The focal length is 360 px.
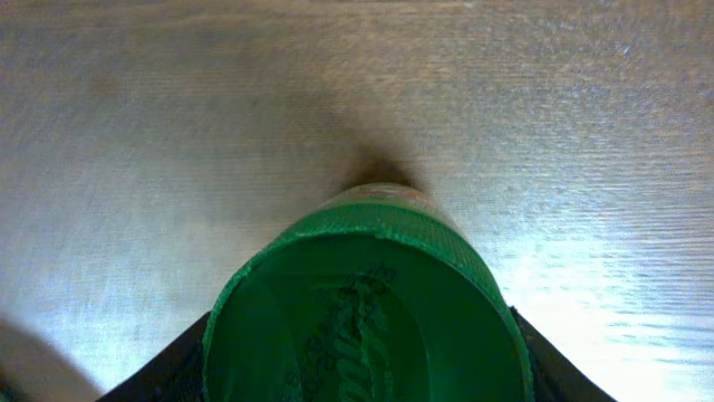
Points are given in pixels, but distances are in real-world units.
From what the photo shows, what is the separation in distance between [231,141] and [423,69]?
3.23 inches

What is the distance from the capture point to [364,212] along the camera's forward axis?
78 millimetres

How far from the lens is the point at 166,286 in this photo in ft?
0.559

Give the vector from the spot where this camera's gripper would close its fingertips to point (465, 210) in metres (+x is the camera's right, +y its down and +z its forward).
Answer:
(0.049, -0.030, 0.061)

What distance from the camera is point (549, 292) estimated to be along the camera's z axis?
16.7cm

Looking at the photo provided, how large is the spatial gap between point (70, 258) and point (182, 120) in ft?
0.290

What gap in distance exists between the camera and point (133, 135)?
0.149 m

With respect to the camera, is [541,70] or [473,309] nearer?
[473,309]

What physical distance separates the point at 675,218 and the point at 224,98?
19.7cm

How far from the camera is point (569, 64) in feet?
0.452

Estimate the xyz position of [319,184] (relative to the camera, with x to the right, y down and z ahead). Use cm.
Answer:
(-1.4, -0.6, 15.4)

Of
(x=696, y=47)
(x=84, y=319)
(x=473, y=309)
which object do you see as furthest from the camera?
(x=84, y=319)

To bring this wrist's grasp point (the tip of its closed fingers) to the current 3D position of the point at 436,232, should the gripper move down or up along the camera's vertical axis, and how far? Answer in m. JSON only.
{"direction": "up", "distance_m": 0.028}

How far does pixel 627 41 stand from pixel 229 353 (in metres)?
0.168

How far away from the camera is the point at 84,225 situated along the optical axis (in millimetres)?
162

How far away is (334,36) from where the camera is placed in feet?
0.447

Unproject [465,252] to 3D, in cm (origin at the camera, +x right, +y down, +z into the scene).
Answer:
(2.4, 1.1, 7.7)

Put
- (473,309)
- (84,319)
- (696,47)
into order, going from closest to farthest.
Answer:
(473,309) < (696,47) < (84,319)

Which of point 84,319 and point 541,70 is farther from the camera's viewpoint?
point 84,319

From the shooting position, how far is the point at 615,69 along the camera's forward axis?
138 millimetres

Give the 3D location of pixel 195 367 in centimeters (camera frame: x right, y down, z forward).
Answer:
(-2.8, 3.0, 6.3)

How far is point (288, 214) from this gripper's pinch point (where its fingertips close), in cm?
7.5

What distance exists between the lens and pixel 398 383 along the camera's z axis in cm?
7.1

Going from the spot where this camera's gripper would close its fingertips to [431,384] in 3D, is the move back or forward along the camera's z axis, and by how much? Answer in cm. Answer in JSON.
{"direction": "back", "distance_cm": 2.4}

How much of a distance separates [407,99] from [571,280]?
0.112m

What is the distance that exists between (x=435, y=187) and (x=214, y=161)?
9.4cm

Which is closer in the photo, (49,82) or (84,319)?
(49,82)
